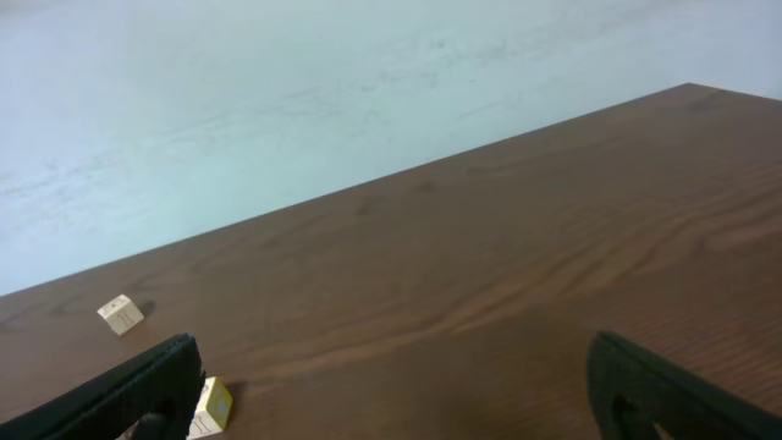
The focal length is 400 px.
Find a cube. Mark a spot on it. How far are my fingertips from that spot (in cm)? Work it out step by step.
Where the fingertips would meet: at (386, 363), depth ~ 9.5 cm
Cube: at (120, 313), depth ~ 44.1 cm
Ahead = object depth - fingertip depth = 44.1 - 9.5 = 34.6 cm
Right of the fingertips ~ -30.0 cm
Down from the fingertips ~ 7.2 cm
Distance = sqrt(ahead**2 + right**2 + down**2) = sqrt(34.6**2 + (-30.0)**2 + 7.2**2) = 46.4 cm
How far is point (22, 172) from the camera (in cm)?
59.2
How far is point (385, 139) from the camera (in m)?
0.626
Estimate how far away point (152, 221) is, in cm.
64.5
